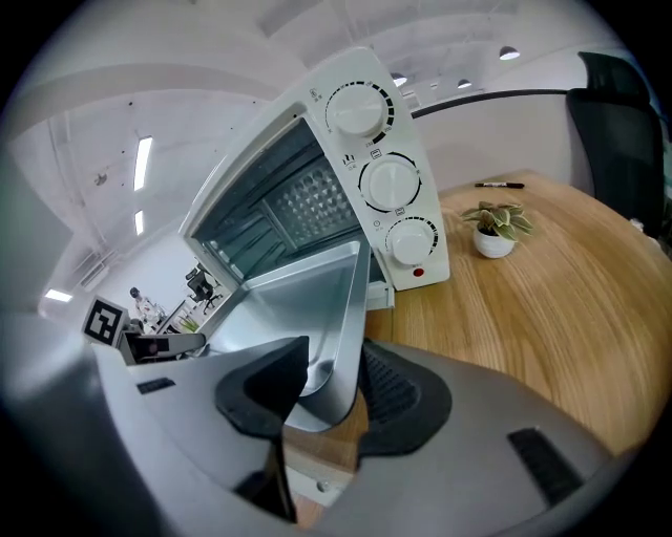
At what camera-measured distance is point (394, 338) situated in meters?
0.169

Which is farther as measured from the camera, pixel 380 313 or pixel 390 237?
pixel 380 313

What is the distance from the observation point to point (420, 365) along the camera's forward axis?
0.065 m

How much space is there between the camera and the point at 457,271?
0.192 m

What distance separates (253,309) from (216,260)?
16.8 centimetres

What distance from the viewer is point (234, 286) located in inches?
12.53

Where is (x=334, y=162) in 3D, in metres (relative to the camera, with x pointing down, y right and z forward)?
(-0.088, -0.001, 0.126)

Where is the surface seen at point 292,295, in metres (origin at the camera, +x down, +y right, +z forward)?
(0.045, -0.057, 0.203)

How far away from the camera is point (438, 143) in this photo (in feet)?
1.098

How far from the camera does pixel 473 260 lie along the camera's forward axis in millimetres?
190

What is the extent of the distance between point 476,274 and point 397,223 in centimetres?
14.5

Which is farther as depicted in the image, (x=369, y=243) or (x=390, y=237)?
(x=369, y=243)

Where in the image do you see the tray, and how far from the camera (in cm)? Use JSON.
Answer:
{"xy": [298, 305], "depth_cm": 18.1}

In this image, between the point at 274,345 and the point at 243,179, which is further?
the point at 243,179

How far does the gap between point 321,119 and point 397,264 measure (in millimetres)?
161

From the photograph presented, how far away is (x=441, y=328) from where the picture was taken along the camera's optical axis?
14.9cm

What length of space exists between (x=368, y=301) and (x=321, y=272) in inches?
2.88

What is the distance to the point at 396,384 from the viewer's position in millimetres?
66
